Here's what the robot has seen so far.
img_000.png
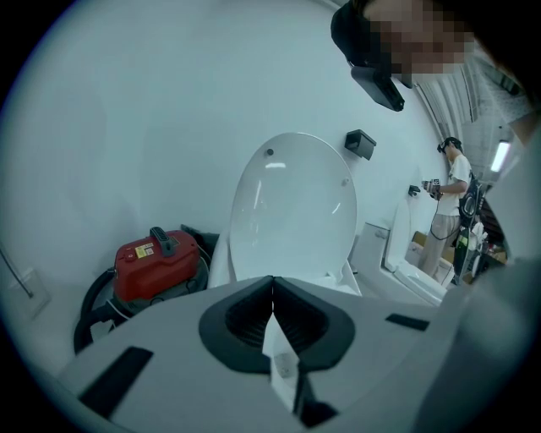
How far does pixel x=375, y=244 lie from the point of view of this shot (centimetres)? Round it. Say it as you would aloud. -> Sixty-three centimetres
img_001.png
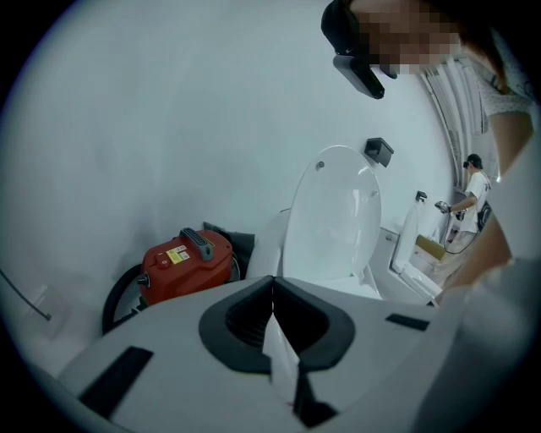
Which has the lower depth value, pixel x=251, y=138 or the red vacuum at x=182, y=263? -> The red vacuum at x=182, y=263
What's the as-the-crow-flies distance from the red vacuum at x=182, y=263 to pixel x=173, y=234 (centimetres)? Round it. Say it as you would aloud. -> Forty-one centimetres
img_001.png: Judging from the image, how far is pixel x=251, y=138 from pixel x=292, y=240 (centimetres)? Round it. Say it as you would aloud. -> Forty-eight centimetres
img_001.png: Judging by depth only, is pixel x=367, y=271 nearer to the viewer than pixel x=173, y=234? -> Yep
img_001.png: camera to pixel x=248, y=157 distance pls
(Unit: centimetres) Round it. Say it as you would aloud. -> Fifty-four centimetres
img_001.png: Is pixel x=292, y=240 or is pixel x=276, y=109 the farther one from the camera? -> Pixel x=276, y=109
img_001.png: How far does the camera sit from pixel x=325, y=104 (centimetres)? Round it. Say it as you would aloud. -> Fifty-one centimetres
